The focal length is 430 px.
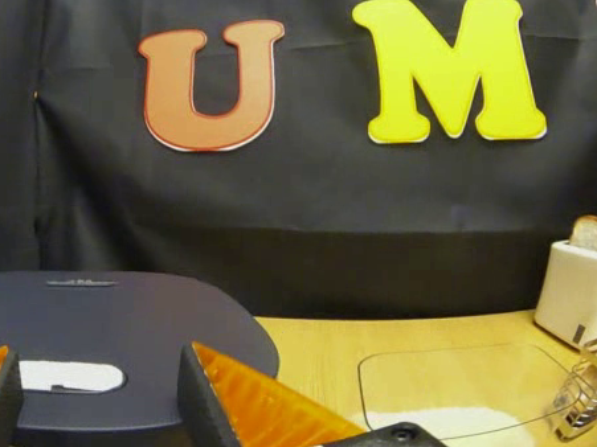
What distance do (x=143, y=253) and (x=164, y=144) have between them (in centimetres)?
25.1

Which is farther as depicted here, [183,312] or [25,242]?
[25,242]

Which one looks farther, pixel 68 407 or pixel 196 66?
pixel 196 66

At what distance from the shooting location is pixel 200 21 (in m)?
0.76

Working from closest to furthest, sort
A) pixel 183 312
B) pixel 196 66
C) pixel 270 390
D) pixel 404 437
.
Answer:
pixel 404 437 < pixel 270 390 < pixel 183 312 < pixel 196 66

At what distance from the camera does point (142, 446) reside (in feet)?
0.43

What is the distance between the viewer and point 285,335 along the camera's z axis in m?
0.69

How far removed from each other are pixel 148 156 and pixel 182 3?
397 millimetres

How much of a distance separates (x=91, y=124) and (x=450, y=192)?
719mm

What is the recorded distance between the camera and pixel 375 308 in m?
0.78

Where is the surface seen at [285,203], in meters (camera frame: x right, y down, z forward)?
(-0.023, -0.040, 0.743)

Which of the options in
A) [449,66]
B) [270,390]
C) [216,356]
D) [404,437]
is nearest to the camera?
[404,437]

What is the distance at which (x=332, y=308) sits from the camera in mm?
781

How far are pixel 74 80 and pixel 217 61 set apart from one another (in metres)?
0.33

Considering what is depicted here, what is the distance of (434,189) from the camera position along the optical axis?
70.3cm

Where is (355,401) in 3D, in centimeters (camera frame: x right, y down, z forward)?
(8.9, 23.4, 46.6)

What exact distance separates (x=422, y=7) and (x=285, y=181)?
0.44 m

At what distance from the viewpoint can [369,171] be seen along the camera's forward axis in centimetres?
72.1

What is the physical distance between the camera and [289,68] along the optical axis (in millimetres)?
735

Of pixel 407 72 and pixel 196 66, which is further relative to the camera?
pixel 196 66

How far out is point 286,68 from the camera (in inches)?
28.99

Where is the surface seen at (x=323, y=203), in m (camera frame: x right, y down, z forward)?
(0.045, -0.039, 0.734)
